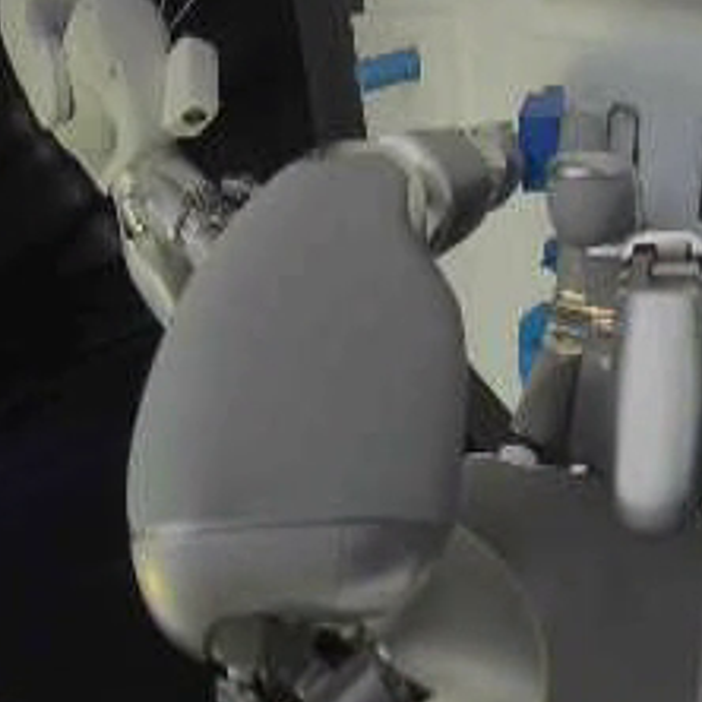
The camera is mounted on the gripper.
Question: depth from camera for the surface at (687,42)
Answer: It's roughly 7.8cm from the lens.

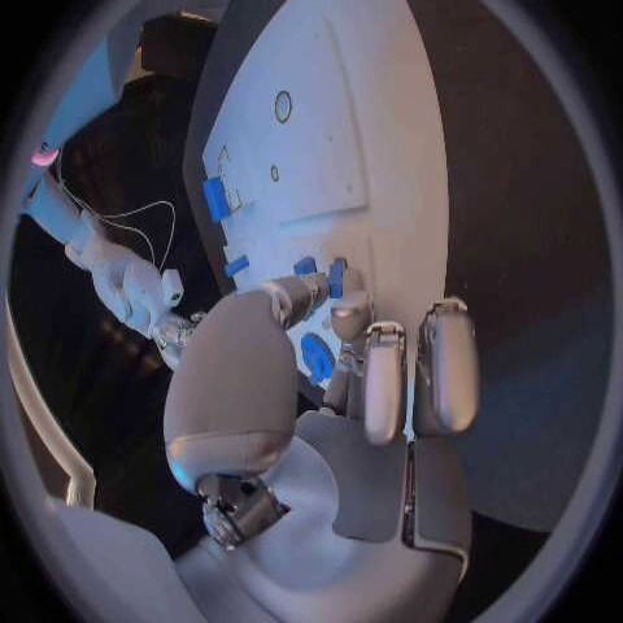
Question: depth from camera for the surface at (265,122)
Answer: It's roughly 12.2cm from the lens.

